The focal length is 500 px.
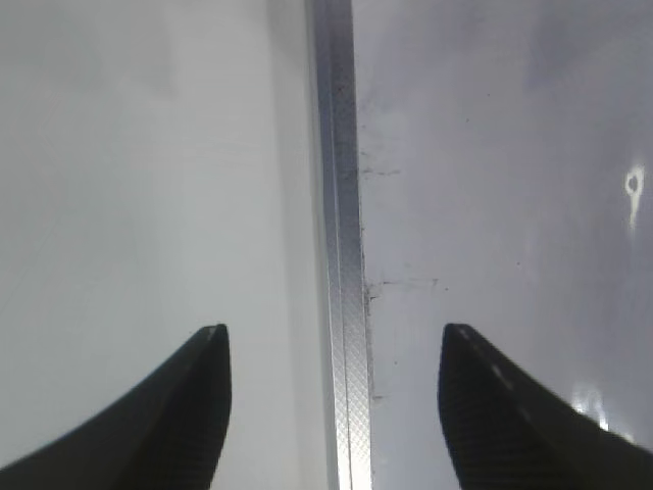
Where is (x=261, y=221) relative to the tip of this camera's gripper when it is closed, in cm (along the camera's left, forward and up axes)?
(3.1, 9.9, 3.5)

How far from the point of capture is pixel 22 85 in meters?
0.195

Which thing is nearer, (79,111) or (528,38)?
(79,111)

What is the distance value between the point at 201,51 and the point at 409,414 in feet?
0.618

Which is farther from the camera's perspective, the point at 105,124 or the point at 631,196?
the point at 631,196

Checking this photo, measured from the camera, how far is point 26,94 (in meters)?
0.196

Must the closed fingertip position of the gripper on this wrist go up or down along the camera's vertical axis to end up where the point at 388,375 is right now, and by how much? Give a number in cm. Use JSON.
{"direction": "down", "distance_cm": 3.7}

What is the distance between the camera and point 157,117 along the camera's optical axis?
20.6 centimetres

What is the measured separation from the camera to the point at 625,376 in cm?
26.2

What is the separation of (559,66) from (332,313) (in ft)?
0.499

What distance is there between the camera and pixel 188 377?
91mm

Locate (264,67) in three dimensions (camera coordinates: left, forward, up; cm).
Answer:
(2.6, 21.0, 6.7)

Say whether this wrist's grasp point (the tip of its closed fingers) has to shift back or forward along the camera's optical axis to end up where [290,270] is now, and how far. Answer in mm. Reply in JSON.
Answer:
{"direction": "forward", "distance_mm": 105}

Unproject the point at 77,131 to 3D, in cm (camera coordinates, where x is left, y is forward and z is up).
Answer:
(9.9, 20.1, 3.9)

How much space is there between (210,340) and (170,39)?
0.470ft

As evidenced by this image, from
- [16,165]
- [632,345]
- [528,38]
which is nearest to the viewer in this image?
[16,165]

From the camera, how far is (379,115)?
0.712 feet

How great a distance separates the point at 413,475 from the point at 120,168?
197 millimetres

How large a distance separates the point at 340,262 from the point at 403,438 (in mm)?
93

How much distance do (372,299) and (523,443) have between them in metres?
0.155

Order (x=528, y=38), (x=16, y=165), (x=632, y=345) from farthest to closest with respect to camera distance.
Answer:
(x=632, y=345), (x=528, y=38), (x=16, y=165)

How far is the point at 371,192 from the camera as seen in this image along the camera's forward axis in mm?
222

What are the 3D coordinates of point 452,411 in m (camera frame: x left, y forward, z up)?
(-0.027, 0.109, -0.040)

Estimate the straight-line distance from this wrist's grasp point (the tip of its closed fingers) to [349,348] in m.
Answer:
0.113

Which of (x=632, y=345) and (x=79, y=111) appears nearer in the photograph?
(x=79, y=111)

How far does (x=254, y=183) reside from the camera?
0.216 m

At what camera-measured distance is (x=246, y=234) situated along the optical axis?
21.9cm
